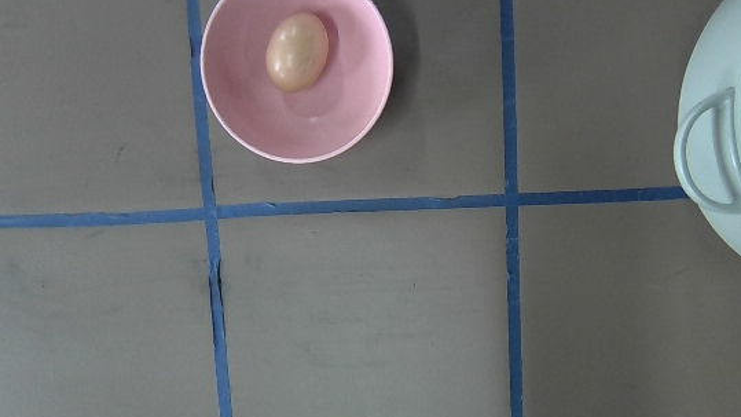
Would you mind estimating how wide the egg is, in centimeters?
4.6

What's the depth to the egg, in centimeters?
45.6

